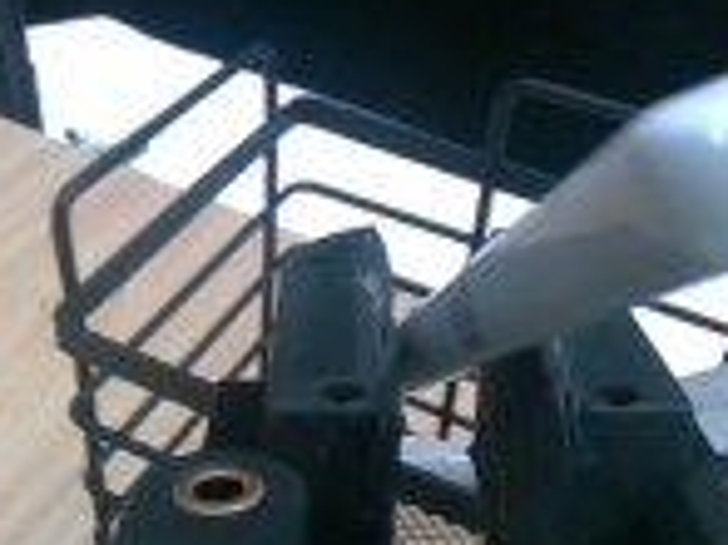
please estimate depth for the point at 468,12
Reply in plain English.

From the viewpoint of this photo, the point at 468,12 is 1.21 m away.

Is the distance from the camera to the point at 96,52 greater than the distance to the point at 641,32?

Yes.

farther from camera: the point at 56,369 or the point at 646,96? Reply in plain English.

Of the point at 56,369 and the point at 646,96, the more distant from the viewpoint is the point at 646,96.

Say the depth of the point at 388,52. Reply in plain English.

The distance between the lens and the point at 388,52 is 1.29 m.

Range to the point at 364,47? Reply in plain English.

Along the camera's viewing axis, the point at 364,47 is 1.30 m out.

